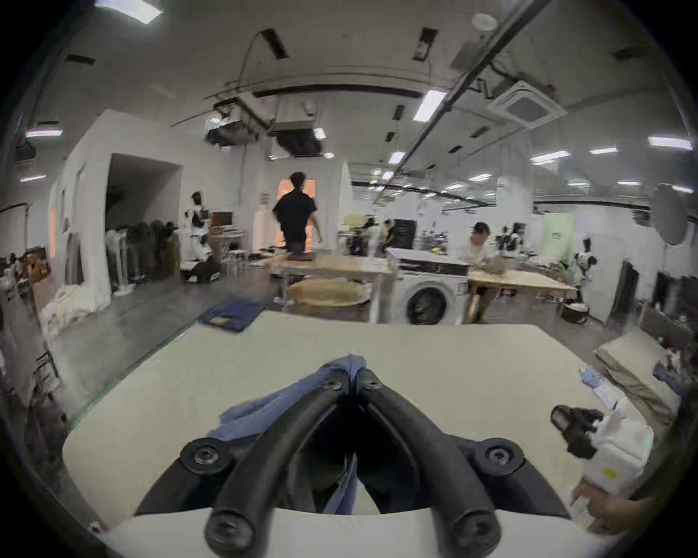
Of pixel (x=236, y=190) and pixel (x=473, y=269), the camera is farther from pixel (x=236, y=190).
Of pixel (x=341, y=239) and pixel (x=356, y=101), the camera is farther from pixel (x=356, y=101).
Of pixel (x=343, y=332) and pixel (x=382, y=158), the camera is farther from pixel (x=382, y=158).
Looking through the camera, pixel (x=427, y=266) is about 1.41 m away.
